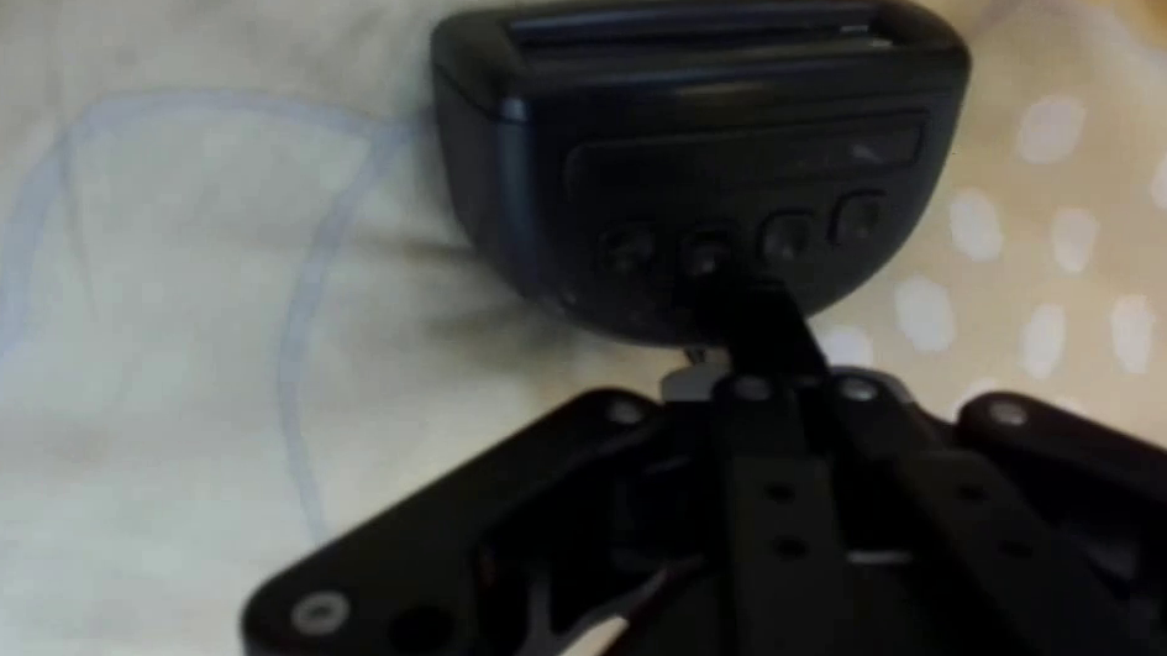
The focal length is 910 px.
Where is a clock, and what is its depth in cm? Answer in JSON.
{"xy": [700, 161], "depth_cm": 14.5}
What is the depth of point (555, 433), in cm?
11.5
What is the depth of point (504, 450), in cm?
11.1
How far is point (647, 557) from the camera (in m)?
0.124
